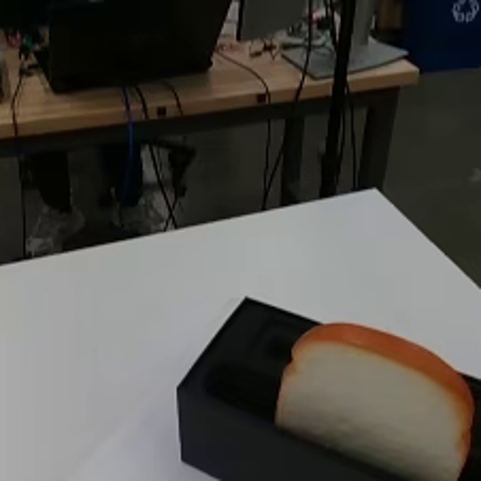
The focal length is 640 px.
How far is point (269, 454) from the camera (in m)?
0.386
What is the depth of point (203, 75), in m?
1.470
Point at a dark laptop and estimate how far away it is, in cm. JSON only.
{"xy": [133, 41], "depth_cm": 131.8}
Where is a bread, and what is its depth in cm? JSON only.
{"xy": [375, 401], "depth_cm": 34.9}
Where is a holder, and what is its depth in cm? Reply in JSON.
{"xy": [228, 413], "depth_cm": 38.7}
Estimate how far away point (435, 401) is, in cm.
33.3
